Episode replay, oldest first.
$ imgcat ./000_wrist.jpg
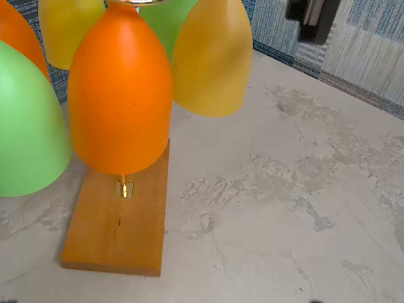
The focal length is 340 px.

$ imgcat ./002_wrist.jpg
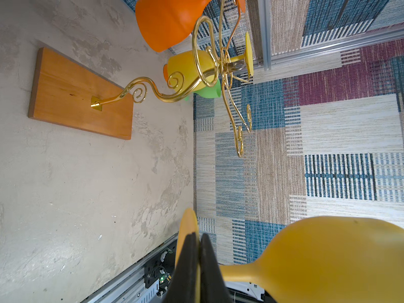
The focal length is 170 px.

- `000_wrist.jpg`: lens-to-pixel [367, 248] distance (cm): 49.0
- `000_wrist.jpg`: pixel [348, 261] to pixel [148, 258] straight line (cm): 25.4
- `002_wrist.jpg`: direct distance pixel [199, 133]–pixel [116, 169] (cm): 56.4
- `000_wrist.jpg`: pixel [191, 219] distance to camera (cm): 48.4
